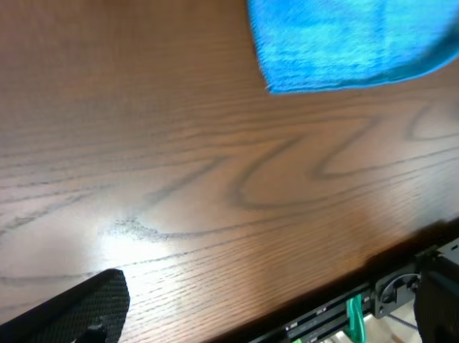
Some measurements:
- Up/down to aim the jaws at the blue cloth at (336, 44) (camera frame): up
- gripper approach offset of the blue cloth at (336, 44): 26.4 cm
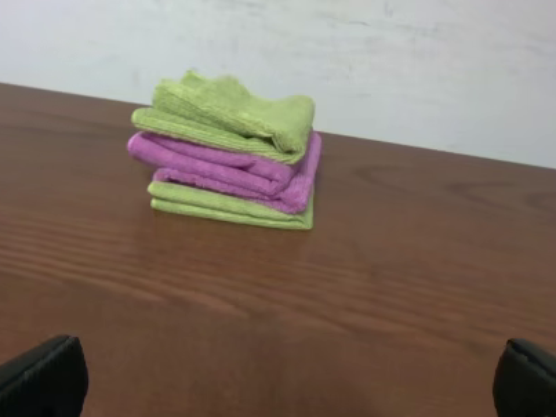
- gripper approach offset of the light green cloth at (207, 112): 31.1 cm
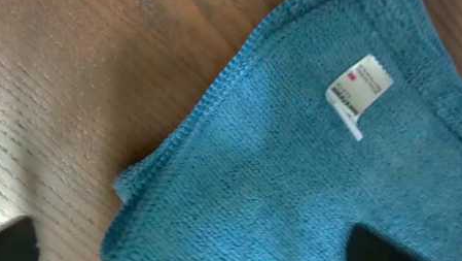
- gripper approach offset of the tag at (360, 85): 7.6 cm
